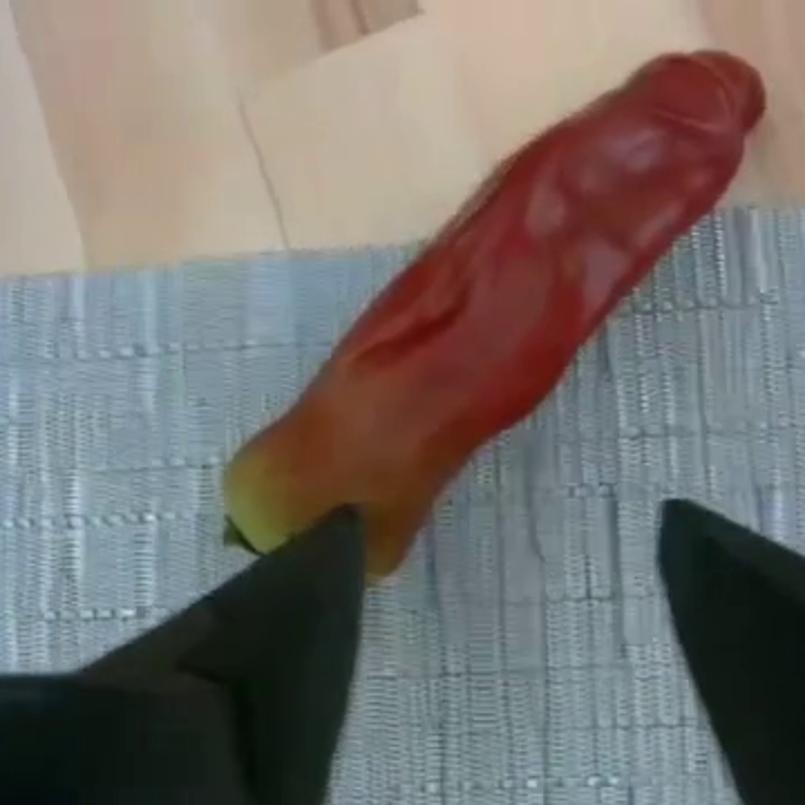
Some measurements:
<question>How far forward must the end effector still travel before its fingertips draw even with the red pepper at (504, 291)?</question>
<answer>0.019 meters.</answer>
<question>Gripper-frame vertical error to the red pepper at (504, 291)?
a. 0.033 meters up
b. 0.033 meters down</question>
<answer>a.</answer>
